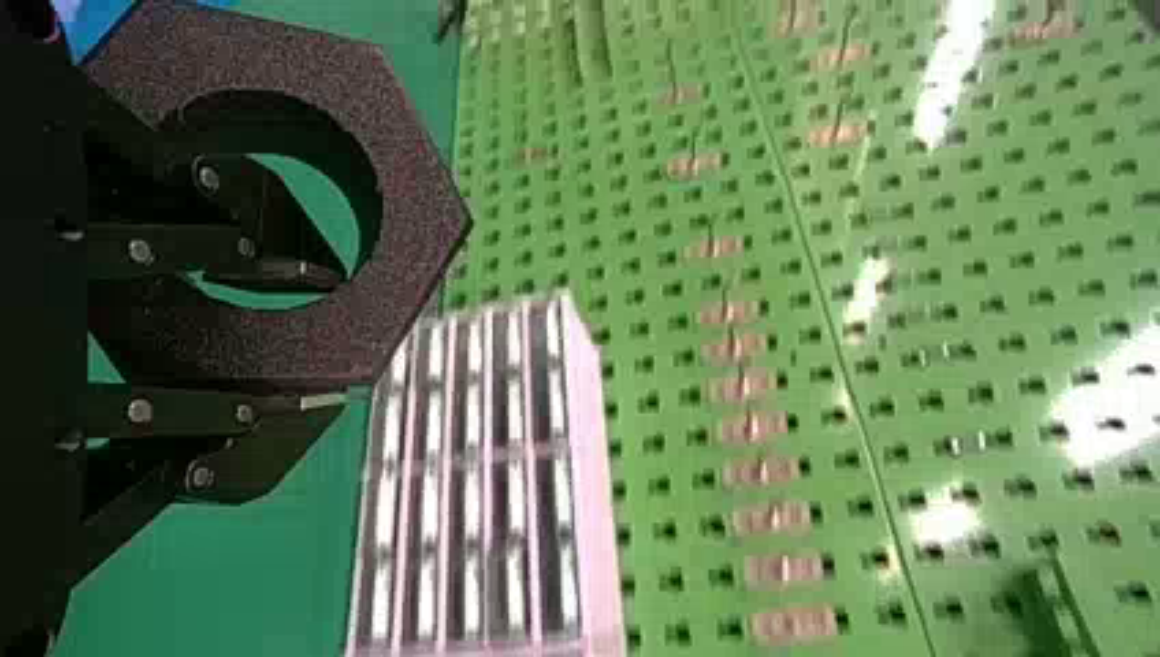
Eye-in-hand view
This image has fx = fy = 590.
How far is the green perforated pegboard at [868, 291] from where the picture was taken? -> 69.8 centimetres.
